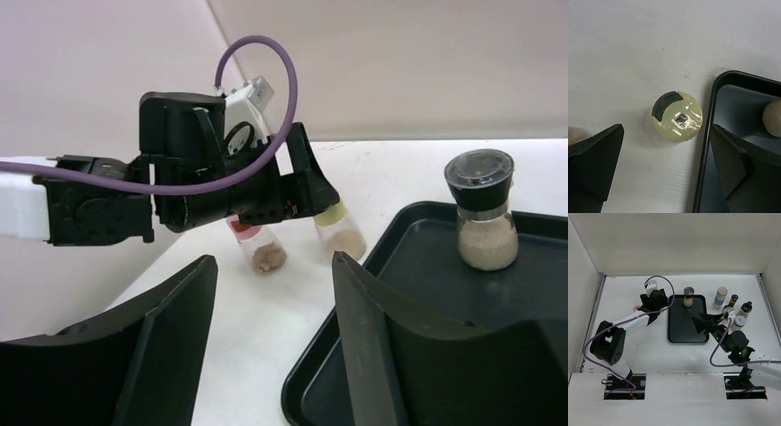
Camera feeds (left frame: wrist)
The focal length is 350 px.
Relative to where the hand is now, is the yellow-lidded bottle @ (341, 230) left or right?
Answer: Right.
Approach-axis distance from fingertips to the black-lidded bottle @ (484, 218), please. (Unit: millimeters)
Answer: 149 mm.
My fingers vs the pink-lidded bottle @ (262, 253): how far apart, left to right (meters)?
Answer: 0.030 m left.
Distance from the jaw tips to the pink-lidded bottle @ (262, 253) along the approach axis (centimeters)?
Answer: 22.6 cm.
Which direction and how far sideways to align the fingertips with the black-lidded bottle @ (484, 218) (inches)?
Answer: 8.4 in right.
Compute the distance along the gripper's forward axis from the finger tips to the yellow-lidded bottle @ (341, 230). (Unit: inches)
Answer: 8.2 in.
